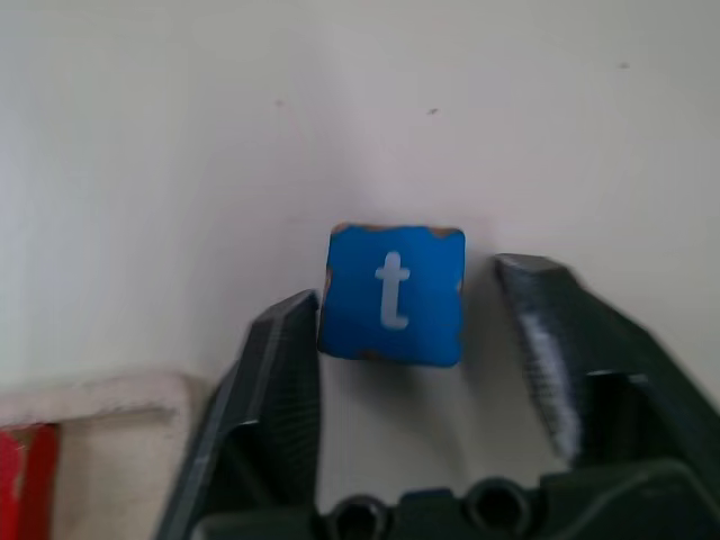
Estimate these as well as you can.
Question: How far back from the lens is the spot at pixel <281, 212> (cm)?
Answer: 11.5 cm

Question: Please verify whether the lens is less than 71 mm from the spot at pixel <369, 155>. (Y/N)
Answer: N

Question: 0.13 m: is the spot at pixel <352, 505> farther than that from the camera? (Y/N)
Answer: N

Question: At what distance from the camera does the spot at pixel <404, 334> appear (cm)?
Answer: 9.4 cm

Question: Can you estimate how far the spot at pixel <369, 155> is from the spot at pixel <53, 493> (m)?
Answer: 0.110 m

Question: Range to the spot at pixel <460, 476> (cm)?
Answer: 9.4 cm

